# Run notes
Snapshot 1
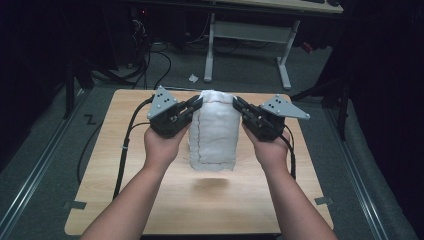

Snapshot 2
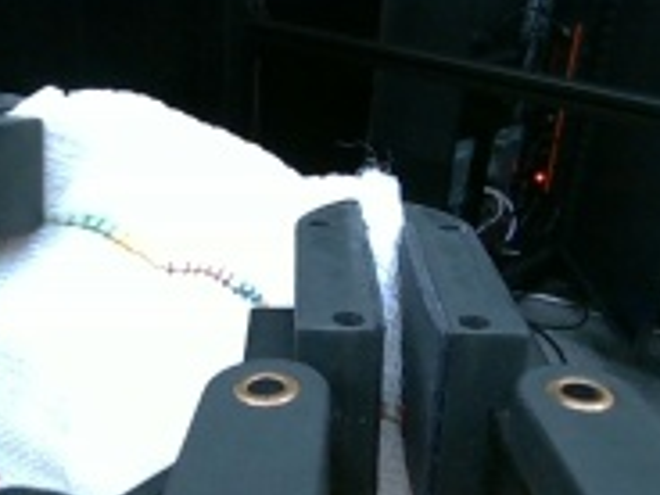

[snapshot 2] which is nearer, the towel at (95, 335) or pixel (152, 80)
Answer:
The towel at (95, 335).
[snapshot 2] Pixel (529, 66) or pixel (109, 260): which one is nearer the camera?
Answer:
Pixel (109, 260).
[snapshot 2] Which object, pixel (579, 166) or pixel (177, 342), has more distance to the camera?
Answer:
Pixel (579, 166).
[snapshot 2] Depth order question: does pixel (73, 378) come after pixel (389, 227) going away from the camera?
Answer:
Yes.
